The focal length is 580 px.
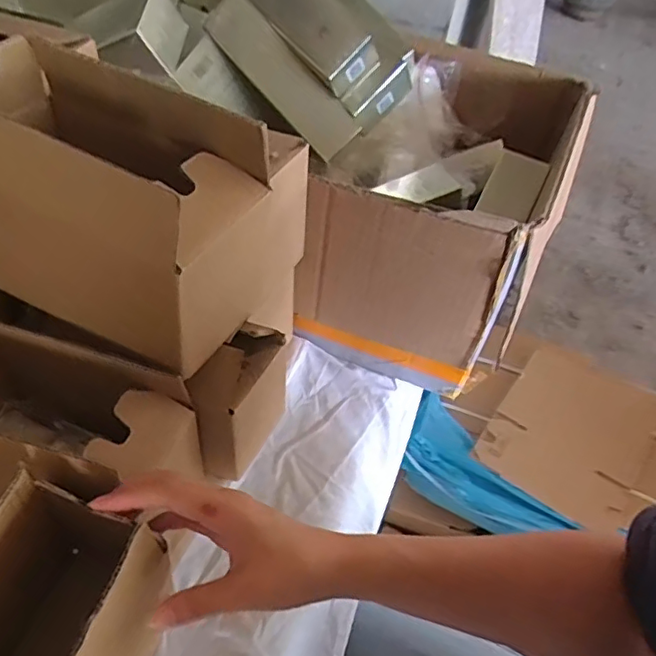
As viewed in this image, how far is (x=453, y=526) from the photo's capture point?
1.018 metres

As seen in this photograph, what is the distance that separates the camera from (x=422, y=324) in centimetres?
56.3

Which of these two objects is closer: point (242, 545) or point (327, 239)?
point (242, 545)

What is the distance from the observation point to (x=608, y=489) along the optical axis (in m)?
0.832

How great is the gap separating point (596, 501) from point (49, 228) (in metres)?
0.782

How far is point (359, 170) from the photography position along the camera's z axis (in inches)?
27.79

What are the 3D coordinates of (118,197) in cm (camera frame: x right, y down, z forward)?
(-11.0, -6.8, 30.2)

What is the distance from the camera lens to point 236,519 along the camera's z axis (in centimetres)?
33.4

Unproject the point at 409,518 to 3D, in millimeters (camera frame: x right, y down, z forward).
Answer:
(147, 347, 1042)

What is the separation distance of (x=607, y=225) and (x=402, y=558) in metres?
2.018

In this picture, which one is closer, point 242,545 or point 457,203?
point 242,545

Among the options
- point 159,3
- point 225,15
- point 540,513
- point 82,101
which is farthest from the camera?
point 540,513

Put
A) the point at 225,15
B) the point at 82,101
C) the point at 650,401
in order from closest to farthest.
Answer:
the point at 82,101, the point at 225,15, the point at 650,401

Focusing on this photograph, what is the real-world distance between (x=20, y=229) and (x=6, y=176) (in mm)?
40

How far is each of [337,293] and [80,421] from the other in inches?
10.34

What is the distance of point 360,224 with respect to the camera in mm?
495

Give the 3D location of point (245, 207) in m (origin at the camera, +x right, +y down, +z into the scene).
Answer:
(-0.052, -0.074, 0.363)

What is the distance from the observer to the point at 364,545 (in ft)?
1.179

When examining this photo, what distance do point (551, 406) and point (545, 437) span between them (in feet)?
0.190

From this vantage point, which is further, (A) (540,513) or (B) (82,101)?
(A) (540,513)

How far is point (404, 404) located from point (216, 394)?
0.248 meters

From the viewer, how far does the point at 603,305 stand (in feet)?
5.941

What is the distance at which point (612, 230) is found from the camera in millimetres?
2066
